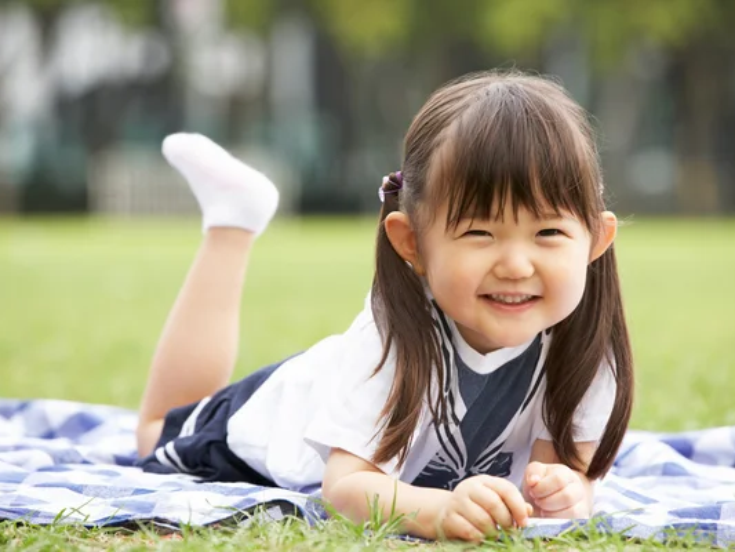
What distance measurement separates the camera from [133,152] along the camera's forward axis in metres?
27.6

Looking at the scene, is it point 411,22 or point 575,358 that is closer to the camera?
point 575,358

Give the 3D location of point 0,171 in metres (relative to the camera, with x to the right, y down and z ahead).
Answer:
(-7.98, -2.27, 26.96)

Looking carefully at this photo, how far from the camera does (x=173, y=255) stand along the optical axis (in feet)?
44.4

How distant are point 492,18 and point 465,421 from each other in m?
22.4

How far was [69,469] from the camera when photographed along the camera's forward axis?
2.96m

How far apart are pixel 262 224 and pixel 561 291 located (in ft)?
4.12

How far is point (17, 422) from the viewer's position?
3580 millimetres

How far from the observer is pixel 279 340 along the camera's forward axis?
6390mm

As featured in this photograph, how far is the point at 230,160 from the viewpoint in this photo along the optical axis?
3.51m

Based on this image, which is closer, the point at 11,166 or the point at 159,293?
the point at 159,293

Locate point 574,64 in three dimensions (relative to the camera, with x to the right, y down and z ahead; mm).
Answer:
(4555, -4661, 27207)

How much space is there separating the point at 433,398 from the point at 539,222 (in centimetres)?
43

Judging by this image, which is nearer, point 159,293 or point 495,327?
point 495,327

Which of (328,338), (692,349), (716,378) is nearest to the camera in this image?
(328,338)

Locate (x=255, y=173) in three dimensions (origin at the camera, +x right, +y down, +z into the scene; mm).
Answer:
(-309, -285, 3428)

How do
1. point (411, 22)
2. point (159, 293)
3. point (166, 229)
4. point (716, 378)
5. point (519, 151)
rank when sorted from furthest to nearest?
1. point (411, 22)
2. point (166, 229)
3. point (159, 293)
4. point (716, 378)
5. point (519, 151)

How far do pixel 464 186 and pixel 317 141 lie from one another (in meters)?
26.6

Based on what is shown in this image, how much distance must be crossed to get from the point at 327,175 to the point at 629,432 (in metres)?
24.5

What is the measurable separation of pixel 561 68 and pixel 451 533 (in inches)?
1038

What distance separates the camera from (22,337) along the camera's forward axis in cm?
657

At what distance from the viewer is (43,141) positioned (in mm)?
27529

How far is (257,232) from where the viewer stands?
11.3ft
